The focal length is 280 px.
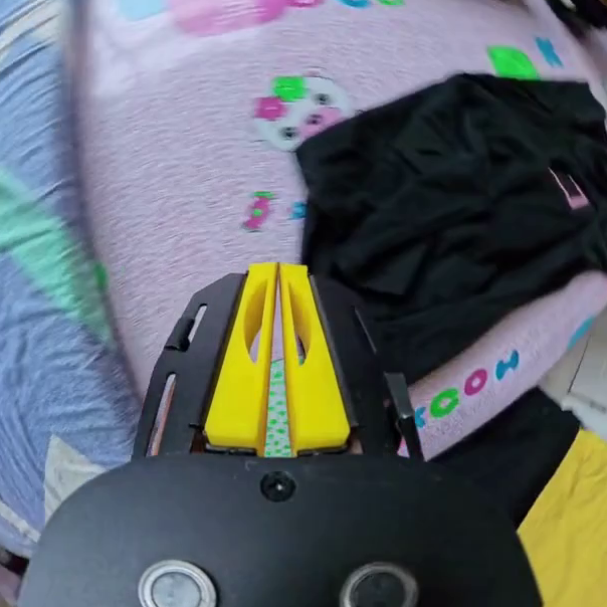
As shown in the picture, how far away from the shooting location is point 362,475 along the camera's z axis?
0.172 feet

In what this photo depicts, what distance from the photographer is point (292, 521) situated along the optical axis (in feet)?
0.149

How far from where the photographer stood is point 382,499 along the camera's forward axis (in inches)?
1.91

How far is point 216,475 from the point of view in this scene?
51 millimetres

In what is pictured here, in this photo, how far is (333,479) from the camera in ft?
0.170

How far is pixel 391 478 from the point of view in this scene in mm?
52

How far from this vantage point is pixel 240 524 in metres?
0.044

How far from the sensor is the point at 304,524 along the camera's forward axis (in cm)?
4.5

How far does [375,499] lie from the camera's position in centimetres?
4.9
